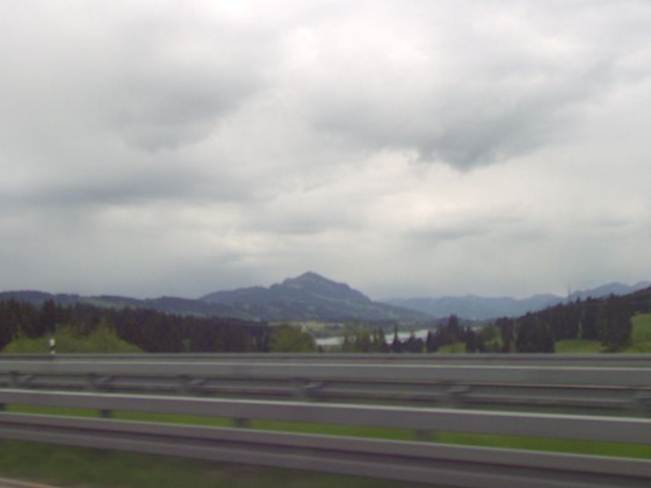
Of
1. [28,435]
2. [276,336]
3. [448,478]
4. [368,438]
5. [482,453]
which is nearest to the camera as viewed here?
[448,478]

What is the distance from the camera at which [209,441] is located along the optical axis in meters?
8.35

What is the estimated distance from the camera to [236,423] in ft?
28.0

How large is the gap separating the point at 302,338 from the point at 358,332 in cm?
333

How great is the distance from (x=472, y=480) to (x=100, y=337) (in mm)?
41616

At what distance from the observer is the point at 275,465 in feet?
25.9

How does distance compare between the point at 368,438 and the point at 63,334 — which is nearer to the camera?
the point at 368,438

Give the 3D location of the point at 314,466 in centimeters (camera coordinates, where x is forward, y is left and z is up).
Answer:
(759, 9, -179)

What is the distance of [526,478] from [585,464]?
4.38 feet

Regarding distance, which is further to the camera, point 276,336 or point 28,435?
point 276,336

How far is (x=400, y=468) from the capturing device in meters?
7.15

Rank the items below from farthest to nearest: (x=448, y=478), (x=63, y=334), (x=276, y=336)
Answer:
(x=63, y=334) > (x=276, y=336) > (x=448, y=478)

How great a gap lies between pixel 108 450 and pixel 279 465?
7.47 feet

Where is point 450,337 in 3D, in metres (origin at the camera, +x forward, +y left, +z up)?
(33.87, -4.45, -3.33)

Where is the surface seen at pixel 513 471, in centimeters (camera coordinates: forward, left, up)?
(661, -133, -158)

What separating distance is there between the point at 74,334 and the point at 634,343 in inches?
1084

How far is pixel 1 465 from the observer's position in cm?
1011

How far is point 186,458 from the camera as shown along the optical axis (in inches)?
335

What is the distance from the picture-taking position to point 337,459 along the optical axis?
7591mm

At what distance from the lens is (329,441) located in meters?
8.17

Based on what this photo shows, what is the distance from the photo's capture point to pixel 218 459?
8216 millimetres

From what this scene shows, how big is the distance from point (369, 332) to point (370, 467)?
1129 inches

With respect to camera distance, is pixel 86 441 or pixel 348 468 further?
pixel 86 441
